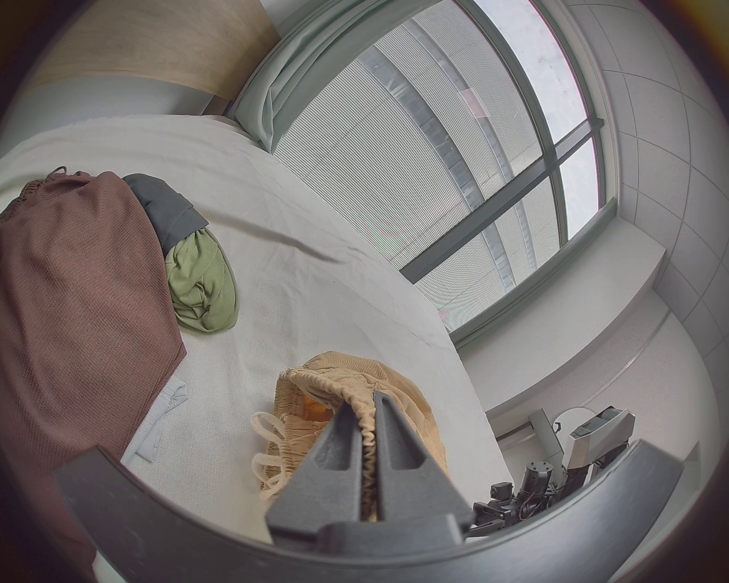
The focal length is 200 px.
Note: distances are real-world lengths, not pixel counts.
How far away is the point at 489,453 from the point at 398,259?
1.334 m

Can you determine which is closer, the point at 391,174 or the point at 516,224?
the point at 391,174

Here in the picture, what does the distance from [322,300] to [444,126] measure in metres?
1.282

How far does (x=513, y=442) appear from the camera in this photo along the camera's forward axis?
1549 mm

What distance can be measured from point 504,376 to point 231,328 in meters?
2.182

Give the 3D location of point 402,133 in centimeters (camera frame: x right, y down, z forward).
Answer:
(22.2, -91.5, 92.9)

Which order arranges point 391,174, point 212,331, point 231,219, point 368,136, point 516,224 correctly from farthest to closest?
point 516,224 → point 391,174 → point 368,136 → point 231,219 → point 212,331

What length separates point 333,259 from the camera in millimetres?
610

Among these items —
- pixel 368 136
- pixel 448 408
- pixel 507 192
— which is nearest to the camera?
pixel 448 408

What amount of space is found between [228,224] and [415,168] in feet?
3.779

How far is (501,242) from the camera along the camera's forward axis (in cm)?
143.5

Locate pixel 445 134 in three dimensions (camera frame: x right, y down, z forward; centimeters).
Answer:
(50.1, -97.2, 96.0)

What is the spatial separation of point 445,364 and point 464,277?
1016 mm

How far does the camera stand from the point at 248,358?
22.4 centimetres

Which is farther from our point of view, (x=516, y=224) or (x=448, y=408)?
(x=516, y=224)

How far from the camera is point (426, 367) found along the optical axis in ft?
2.140

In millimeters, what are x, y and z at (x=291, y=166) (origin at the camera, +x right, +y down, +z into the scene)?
(-399, -693, 938)

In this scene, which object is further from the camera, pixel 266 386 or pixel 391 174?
pixel 391 174

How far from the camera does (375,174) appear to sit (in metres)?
1.067

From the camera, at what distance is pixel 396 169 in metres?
1.068

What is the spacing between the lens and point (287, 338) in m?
0.294

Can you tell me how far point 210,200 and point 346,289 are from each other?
1.298 ft

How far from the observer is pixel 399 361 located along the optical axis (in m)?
0.531
